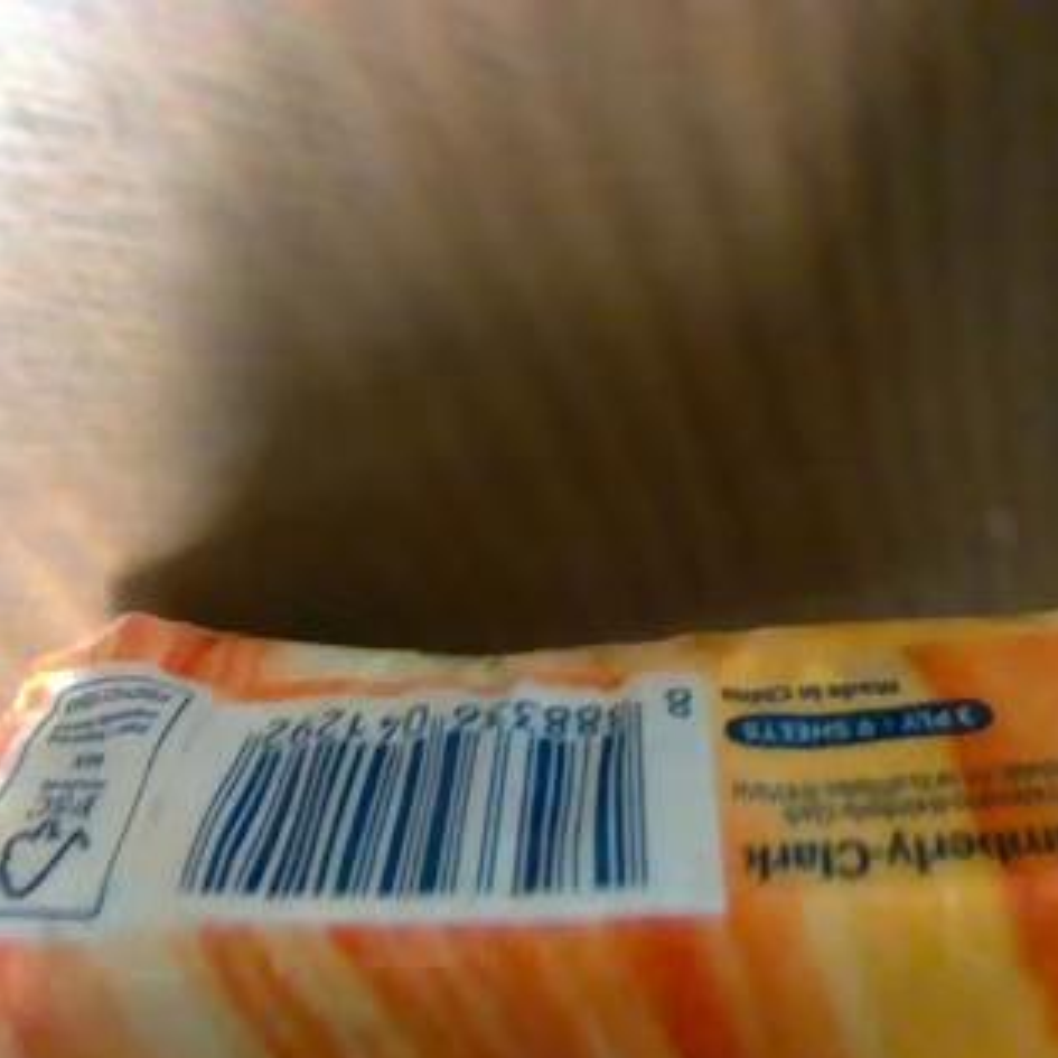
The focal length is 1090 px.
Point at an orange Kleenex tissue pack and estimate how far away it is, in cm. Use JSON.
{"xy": [710, 921], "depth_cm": 5.2}
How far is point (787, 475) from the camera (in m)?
0.08
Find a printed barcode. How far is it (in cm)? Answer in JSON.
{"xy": [471, 804], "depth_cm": 5.9}
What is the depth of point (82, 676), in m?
0.07
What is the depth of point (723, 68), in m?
0.06
